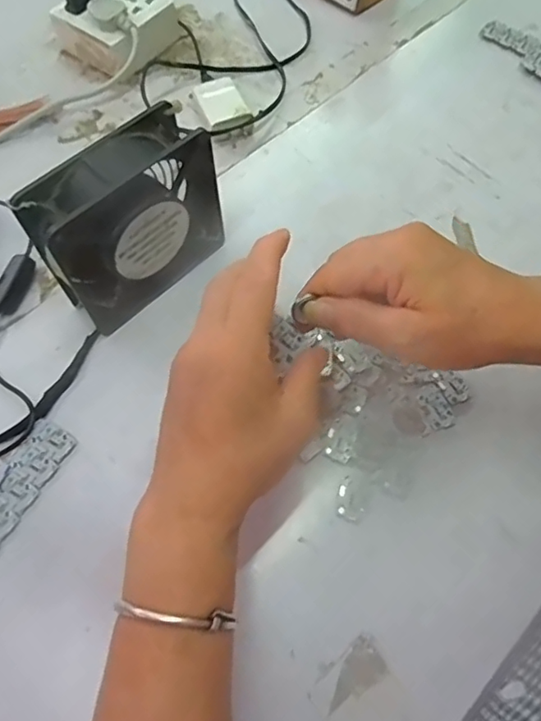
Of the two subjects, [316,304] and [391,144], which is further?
[391,144]

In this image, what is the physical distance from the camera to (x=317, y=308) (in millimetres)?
290

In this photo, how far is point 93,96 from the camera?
19.72 inches

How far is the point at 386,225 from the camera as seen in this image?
435 mm

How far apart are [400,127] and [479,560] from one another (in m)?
0.37

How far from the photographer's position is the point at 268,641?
317 mm

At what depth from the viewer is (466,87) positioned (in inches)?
19.63

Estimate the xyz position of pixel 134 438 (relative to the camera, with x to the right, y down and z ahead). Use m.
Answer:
(-0.090, 0.051, 0.367)

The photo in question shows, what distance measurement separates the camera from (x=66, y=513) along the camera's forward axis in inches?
13.67

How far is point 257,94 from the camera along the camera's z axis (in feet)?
1.64

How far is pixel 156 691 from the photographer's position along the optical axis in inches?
9.25

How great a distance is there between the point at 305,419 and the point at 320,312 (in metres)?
0.06

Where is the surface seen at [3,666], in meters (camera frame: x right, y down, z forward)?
(-0.148, 0.169, 0.318)

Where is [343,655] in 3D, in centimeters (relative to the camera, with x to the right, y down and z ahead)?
(4.0, 16.0, 31.1)

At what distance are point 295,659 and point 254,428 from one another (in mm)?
142

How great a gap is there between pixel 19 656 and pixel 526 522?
30.4 centimetres

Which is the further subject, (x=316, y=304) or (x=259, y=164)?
(x=259, y=164)

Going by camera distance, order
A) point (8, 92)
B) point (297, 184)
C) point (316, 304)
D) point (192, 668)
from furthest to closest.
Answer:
point (8, 92), point (297, 184), point (316, 304), point (192, 668)

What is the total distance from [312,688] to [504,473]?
6.62 inches

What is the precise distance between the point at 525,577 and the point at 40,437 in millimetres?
305

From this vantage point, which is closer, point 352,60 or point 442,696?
point 442,696

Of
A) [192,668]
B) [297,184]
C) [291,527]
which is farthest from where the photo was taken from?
[297,184]

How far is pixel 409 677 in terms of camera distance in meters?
0.31
